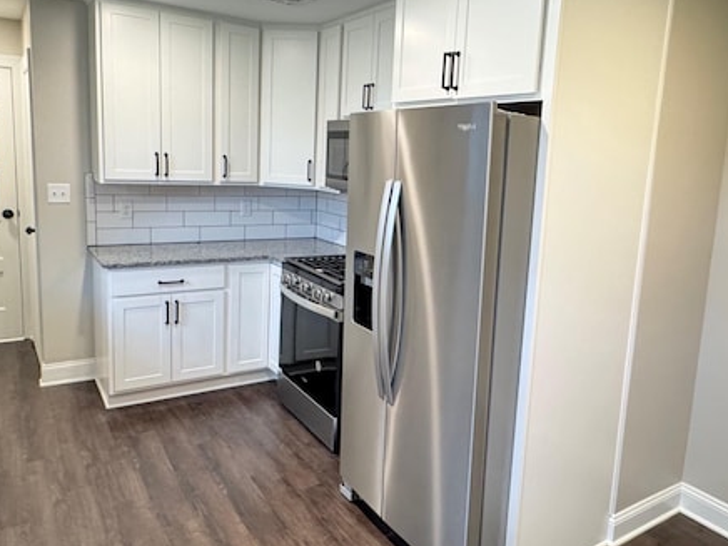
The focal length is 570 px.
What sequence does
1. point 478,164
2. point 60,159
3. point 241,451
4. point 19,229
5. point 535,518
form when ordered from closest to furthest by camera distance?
1. point 478,164
2. point 535,518
3. point 241,451
4. point 60,159
5. point 19,229

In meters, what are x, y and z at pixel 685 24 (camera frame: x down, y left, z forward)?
(-0.99, -1.28, 2.11)

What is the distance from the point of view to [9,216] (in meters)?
4.58

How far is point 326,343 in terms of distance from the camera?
123 inches

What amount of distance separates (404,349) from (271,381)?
6.83 feet

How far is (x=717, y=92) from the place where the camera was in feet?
7.53

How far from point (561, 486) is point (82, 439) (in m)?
2.49

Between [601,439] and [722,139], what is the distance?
4.67 feet

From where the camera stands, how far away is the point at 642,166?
2.14 meters

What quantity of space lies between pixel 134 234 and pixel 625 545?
3.43m

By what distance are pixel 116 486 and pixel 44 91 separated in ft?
7.84

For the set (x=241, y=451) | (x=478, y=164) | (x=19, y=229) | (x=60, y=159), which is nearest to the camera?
(x=478, y=164)

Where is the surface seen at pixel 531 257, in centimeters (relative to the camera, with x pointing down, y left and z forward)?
(-5, -59, 195)

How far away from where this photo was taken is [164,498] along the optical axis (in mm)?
2738

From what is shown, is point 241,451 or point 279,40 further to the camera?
point 279,40

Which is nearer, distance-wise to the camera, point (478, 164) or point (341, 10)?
point (478, 164)

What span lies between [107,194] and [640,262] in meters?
3.28

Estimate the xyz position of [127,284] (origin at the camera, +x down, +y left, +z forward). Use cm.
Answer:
(6, 135, 343)

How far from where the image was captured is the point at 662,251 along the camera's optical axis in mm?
2288

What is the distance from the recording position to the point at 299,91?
12.6 ft

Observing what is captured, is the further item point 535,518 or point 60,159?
point 60,159

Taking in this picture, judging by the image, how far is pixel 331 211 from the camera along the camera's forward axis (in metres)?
4.36

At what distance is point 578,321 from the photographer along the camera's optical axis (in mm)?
2095
